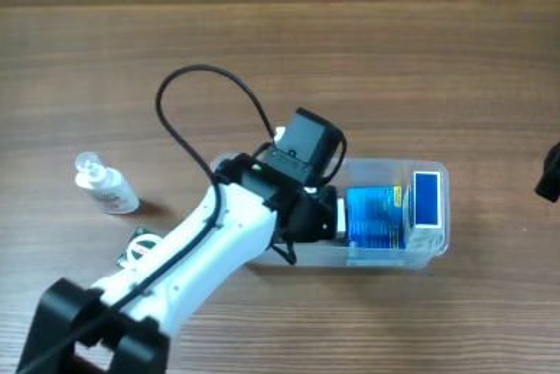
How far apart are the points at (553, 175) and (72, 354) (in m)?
0.412
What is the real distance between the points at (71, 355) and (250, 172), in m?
0.221
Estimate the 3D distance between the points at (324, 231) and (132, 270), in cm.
32.1
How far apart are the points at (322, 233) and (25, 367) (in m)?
0.391
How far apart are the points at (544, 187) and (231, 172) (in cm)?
27.1
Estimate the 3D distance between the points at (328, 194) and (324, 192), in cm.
0.5
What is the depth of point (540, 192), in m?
0.553
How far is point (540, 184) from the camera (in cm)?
55.0
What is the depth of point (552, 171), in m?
0.540
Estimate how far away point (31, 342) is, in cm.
45.3
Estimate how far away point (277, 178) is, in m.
0.603
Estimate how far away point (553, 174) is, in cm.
54.1
